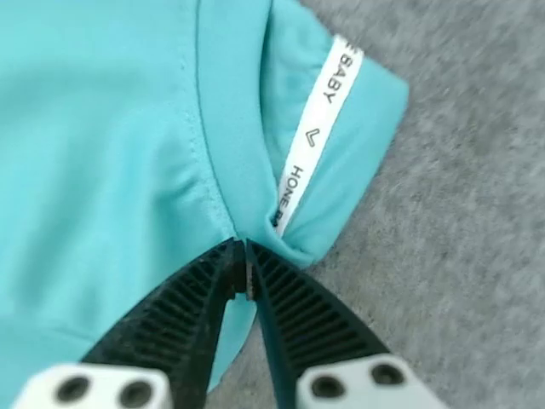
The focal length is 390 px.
Checking the point at (x=463, y=114) against the point at (x=316, y=340), the one with less depth is the point at (x=316, y=340).
The camera sees the point at (x=386, y=193) at a depth of 152 millimetres.
Along the camera's viewing axis, the point at (x=259, y=29) is 125 millimetres out.
Straight-line distance, the point at (x=259, y=29) to the point at (x=72, y=256): 99 millimetres.
